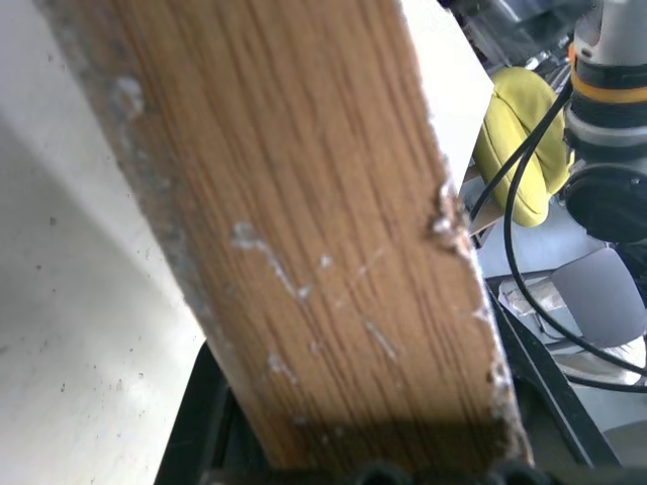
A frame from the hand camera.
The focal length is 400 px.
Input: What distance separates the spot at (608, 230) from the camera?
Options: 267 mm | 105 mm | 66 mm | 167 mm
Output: 267 mm
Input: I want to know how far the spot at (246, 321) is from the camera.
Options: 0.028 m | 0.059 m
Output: 0.059 m
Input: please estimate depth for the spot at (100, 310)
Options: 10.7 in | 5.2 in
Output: 5.2 in
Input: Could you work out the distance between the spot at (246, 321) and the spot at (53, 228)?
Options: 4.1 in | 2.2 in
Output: 4.1 in
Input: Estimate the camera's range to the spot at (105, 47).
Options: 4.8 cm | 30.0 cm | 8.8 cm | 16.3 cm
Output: 4.8 cm
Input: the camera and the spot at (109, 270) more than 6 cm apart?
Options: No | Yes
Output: Yes
